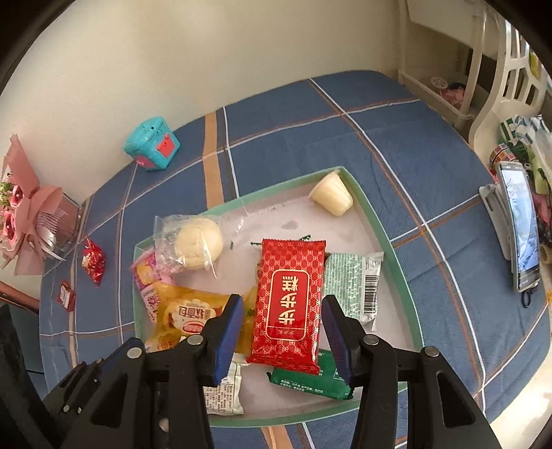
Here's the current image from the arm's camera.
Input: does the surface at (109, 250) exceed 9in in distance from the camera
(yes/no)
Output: yes
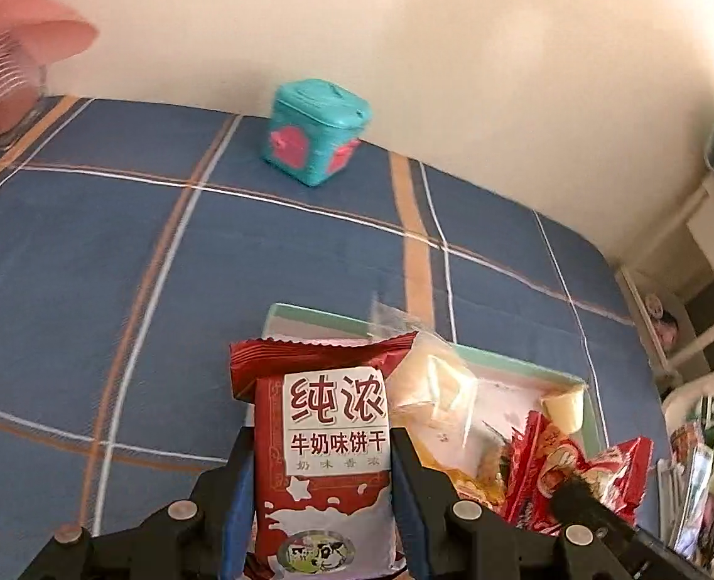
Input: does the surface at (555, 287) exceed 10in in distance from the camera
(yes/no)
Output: yes
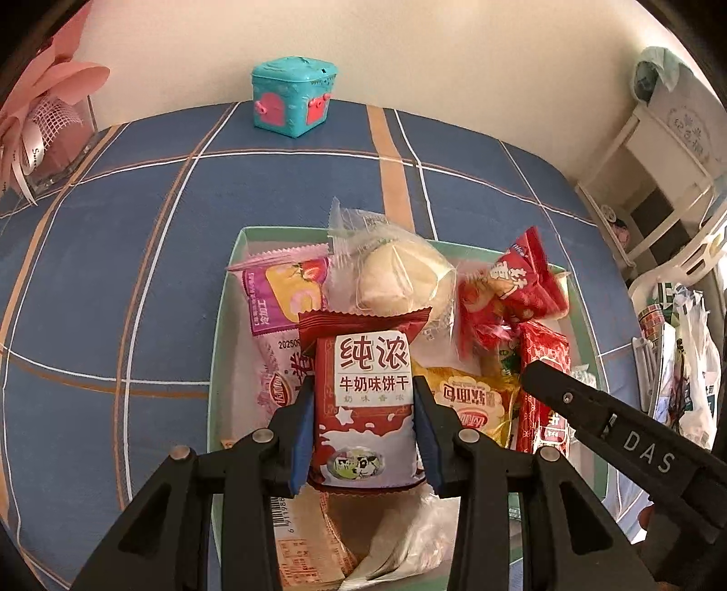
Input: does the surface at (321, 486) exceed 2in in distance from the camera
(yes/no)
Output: yes
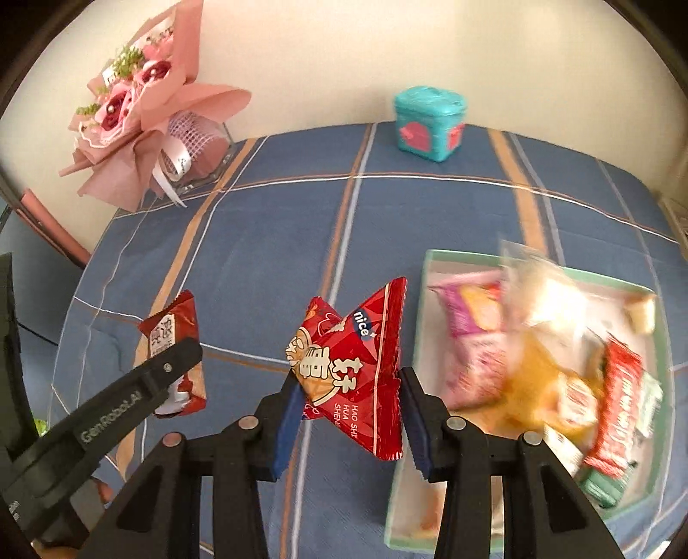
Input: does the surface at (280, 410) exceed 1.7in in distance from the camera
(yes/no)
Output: yes
